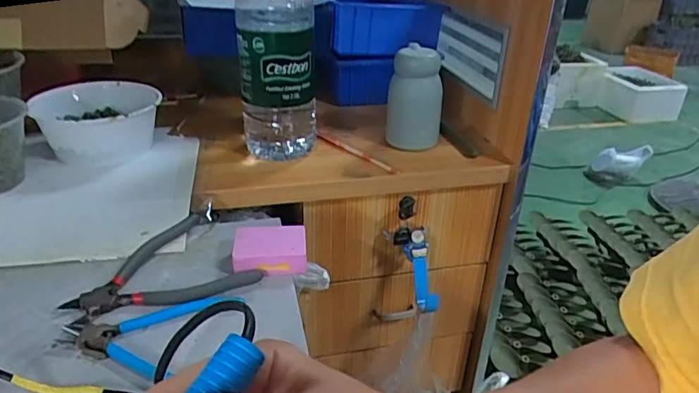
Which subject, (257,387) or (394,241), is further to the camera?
(394,241)

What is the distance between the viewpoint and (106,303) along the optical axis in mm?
485

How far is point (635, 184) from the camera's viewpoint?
232.9cm

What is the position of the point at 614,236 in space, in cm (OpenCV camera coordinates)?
(87.5, 13.1, 173.5)

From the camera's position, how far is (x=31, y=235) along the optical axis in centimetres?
59.1

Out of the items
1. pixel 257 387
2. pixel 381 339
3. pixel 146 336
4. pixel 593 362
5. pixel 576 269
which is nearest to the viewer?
pixel 257 387

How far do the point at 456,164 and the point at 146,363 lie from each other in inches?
19.98

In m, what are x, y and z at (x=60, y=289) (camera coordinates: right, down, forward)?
(-0.283, 0.091, 0.514)

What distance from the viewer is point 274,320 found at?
49.1cm

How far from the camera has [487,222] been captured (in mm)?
822

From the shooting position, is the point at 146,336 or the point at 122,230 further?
the point at 122,230

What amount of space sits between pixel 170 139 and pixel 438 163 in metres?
0.424

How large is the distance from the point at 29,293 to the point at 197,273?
0.158m

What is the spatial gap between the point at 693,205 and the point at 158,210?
202.3 cm

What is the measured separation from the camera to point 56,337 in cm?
45.7

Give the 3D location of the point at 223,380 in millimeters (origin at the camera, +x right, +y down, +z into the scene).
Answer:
(-44, 65, 185)

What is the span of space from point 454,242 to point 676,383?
545mm

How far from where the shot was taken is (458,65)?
109.1cm

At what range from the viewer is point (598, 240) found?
1757mm

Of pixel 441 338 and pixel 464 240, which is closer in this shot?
pixel 464 240

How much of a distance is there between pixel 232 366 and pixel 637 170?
99.54 inches

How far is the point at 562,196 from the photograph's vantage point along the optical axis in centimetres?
240.8

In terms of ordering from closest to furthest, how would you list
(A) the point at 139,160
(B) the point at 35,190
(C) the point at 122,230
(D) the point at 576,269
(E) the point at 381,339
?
(C) the point at 122,230 → (B) the point at 35,190 → (A) the point at 139,160 → (E) the point at 381,339 → (D) the point at 576,269
